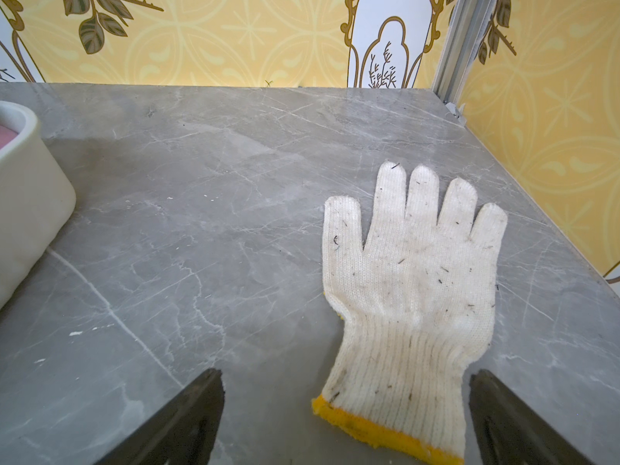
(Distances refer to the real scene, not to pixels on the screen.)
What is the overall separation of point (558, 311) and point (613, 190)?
0.15m

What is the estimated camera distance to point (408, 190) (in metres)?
0.26

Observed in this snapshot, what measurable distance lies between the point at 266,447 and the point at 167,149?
0.27 metres

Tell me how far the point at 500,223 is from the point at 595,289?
0.278 feet

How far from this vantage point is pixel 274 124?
336 millimetres

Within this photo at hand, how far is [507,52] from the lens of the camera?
1.104 feet

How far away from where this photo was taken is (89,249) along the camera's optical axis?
0.21 metres

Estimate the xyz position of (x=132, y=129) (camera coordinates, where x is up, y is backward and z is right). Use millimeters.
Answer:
(106, -316, -193)

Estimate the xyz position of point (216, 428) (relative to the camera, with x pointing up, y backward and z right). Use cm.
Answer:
(-6.5, -9.7, -3.2)

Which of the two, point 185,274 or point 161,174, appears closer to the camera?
point 185,274

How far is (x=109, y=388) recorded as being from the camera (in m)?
0.15

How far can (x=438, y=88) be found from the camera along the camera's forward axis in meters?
0.45

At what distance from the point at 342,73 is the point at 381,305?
0.40 m

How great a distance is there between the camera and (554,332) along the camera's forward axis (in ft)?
0.54

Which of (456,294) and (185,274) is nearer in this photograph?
(456,294)

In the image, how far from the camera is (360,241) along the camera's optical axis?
20.7 cm

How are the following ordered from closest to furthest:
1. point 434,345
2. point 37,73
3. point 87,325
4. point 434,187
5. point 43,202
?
1. point 434,345
2. point 87,325
3. point 43,202
4. point 434,187
5. point 37,73
